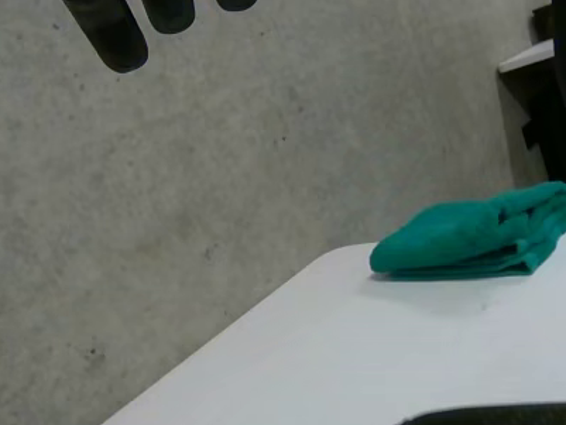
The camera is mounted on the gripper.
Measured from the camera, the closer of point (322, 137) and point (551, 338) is point (551, 338).
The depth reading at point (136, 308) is 69 centimetres.
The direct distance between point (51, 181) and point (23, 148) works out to 4 centimetres.
